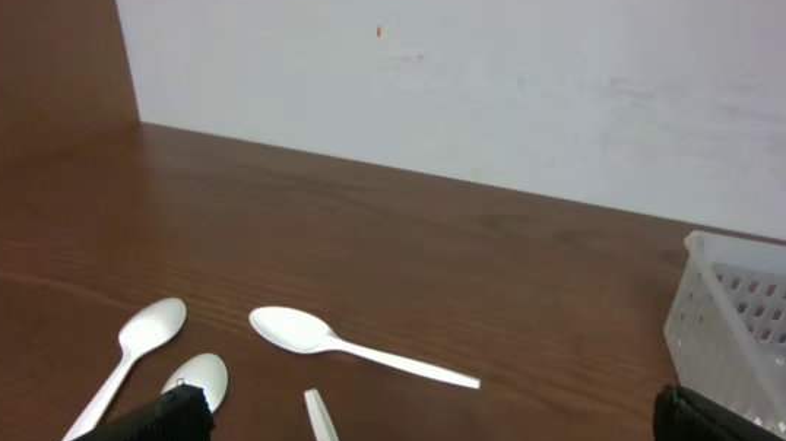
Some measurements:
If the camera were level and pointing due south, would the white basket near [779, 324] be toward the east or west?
west
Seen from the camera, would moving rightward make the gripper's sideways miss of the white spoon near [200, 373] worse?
yes
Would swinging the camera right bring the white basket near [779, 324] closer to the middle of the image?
yes
